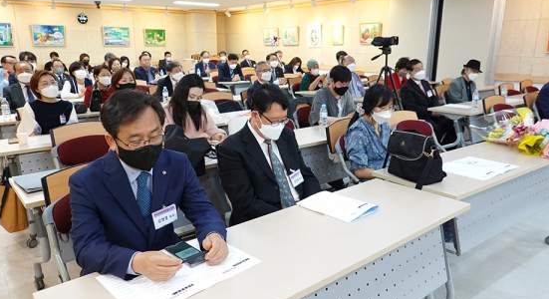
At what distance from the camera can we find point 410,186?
2271mm

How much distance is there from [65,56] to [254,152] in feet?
46.0

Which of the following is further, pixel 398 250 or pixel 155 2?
pixel 155 2

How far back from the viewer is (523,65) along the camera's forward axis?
820cm

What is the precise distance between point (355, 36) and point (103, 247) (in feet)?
37.3

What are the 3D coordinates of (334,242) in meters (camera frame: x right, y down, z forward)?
(0.25, 0.39, 1.61)

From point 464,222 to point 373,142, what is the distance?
872 mm

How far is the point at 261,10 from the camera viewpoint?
1472cm

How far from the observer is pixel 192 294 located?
1.26 metres

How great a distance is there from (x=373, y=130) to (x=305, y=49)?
11104mm

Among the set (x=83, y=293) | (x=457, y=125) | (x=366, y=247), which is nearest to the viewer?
(x=83, y=293)

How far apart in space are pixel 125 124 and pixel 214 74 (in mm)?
9649

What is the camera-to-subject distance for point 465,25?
338 inches

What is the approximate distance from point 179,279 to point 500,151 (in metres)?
2.67

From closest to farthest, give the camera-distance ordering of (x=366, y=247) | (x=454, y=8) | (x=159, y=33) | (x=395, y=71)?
(x=366, y=247), (x=395, y=71), (x=454, y=8), (x=159, y=33)

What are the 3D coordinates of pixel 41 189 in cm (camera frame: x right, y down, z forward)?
(-142, 25, 235)

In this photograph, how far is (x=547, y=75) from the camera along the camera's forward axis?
785cm

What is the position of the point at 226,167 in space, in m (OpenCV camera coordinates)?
(-0.28, 0.11, 2.26)

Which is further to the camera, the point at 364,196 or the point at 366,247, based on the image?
the point at 364,196

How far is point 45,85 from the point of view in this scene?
12.5 feet

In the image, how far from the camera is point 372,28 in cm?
1108

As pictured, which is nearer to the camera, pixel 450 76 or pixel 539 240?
pixel 539 240

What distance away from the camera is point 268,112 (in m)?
2.25
